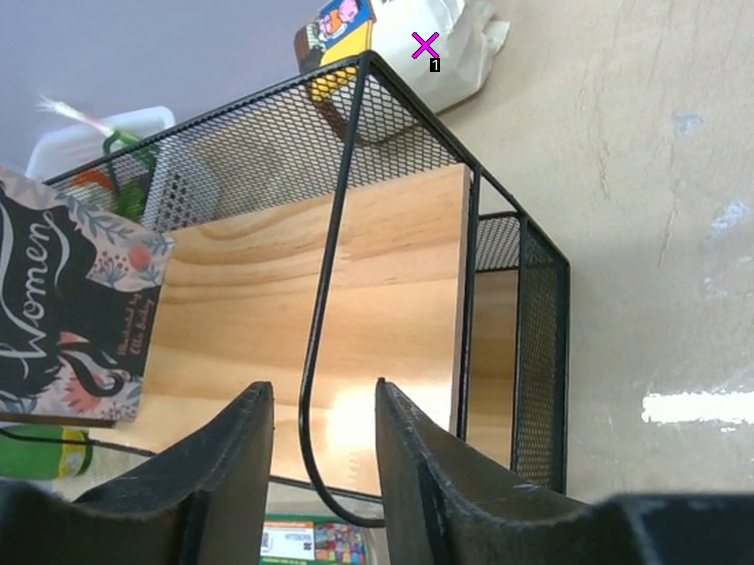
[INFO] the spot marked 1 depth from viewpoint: 0.379 m
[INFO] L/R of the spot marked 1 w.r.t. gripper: Right
